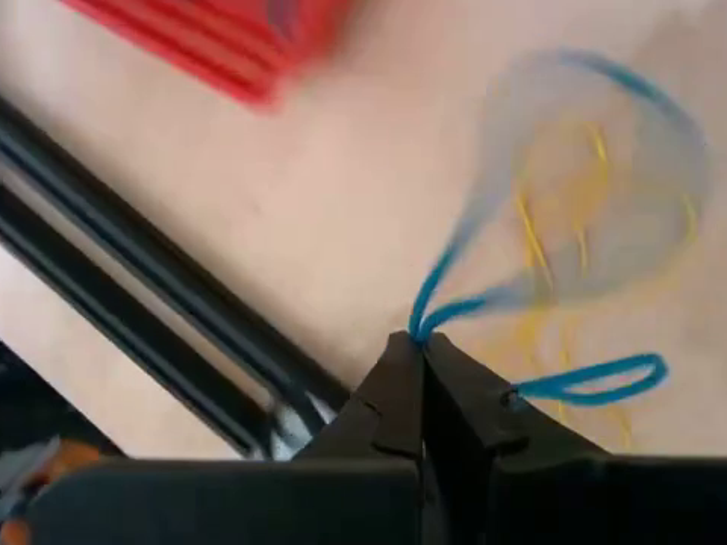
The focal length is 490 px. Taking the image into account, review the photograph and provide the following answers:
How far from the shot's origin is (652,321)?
7.49 inches

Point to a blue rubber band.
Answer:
(592, 168)

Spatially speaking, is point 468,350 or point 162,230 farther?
point 162,230

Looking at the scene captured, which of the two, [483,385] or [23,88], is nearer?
[483,385]

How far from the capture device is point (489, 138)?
0.19m

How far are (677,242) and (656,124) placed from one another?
0.04m

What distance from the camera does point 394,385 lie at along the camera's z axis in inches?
3.09

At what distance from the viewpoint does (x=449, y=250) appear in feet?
0.70

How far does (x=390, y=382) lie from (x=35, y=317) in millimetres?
360

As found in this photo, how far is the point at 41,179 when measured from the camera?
27.6cm

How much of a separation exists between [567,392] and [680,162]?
10.4 centimetres

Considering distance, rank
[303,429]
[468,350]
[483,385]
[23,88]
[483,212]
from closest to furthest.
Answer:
[483,385] < [483,212] < [468,350] < [303,429] < [23,88]

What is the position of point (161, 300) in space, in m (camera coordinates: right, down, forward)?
(-0.112, 0.016, 0.273)

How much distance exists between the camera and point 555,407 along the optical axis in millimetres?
219

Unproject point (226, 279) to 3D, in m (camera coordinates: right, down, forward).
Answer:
(-0.075, 0.004, 0.268)

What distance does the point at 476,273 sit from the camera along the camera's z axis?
212mm

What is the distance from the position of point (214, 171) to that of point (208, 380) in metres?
0.12

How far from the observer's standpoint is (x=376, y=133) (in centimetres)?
20.7
